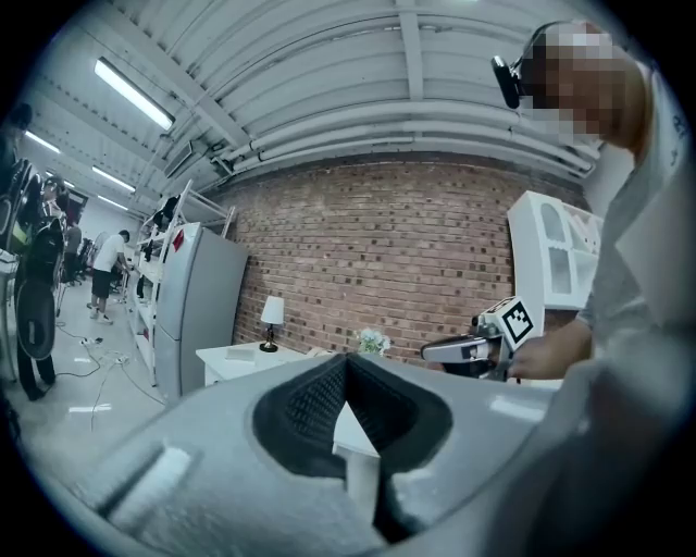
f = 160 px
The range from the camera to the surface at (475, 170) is 41.3 inches.
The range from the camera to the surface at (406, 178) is 47.3 inches.
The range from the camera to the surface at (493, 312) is 9.0 inches.
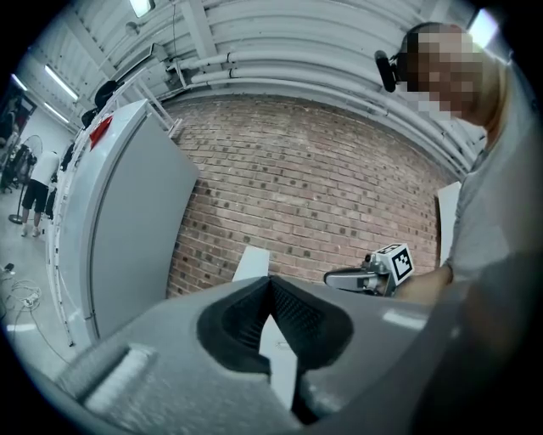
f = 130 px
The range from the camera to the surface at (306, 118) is 37.1 inches.
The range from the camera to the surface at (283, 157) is 33.7 inches.
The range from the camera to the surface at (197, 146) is 36.2 inches.
